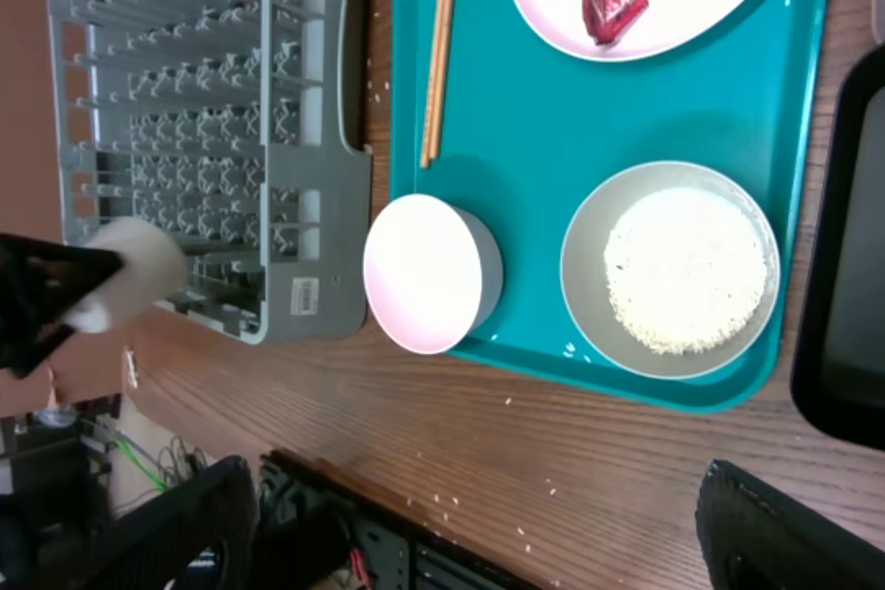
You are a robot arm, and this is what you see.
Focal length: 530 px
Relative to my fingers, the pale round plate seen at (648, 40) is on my right.
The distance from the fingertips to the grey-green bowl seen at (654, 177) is 260 mm.
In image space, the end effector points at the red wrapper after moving up.
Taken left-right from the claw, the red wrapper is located 77 mm right.
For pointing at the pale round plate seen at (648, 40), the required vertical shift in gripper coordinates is up.
